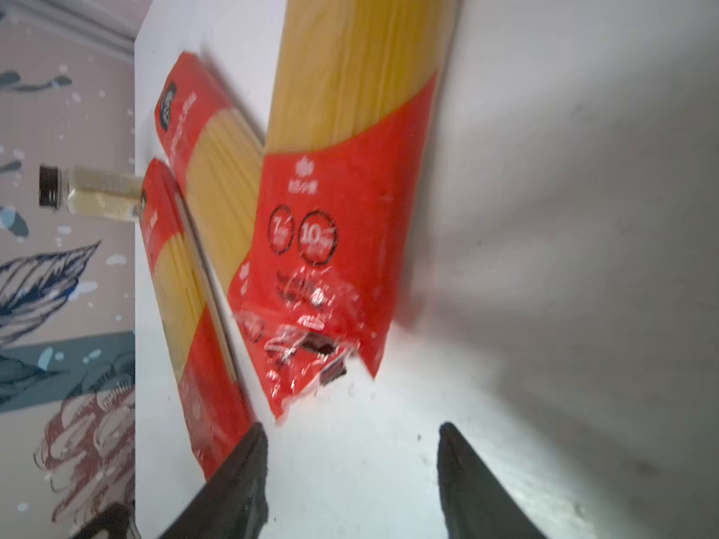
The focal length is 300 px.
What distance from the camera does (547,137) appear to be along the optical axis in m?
0.099

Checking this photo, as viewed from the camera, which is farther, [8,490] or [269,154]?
[8,490]

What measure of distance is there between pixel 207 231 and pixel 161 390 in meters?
0.267

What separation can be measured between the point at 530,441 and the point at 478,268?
57mm

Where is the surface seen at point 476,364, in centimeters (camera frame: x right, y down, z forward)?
(4.4, 3.3, 11.5)

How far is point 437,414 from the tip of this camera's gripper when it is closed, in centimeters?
4.6

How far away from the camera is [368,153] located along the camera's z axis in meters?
0.111

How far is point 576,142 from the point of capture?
93mm

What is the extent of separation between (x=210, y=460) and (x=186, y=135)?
24.0 cm

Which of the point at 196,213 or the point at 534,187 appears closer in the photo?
the point at 534,187

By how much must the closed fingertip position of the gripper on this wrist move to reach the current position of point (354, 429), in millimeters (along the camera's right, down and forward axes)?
(0, 27, 61)

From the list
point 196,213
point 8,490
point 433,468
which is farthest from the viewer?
point 8,490

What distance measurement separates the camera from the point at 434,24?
11.0cm

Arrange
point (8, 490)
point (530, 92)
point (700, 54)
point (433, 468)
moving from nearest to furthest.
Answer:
point (700, 54), point (530, 92), point (433, 468), point (8, 490)

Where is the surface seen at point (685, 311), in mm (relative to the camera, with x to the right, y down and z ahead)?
(83, 10, 79)

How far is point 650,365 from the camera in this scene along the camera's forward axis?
8.3 centimetres

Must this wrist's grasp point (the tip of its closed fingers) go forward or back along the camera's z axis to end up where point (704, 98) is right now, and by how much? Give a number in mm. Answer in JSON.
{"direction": "back", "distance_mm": 19}

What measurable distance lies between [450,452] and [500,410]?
3.6 cm

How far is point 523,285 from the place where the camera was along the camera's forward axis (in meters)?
0.104

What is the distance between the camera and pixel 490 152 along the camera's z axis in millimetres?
110

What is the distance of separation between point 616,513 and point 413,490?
7.1 centimetres

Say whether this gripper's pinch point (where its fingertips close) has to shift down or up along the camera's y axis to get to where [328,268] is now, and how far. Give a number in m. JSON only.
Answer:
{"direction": "up", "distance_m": 0.050}

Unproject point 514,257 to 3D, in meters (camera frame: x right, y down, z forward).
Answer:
(0.053, -0.004, 0.106)

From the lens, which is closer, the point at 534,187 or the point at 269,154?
the point at 534,187

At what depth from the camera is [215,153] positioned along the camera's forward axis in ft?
0.691

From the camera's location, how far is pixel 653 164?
82 millimetres
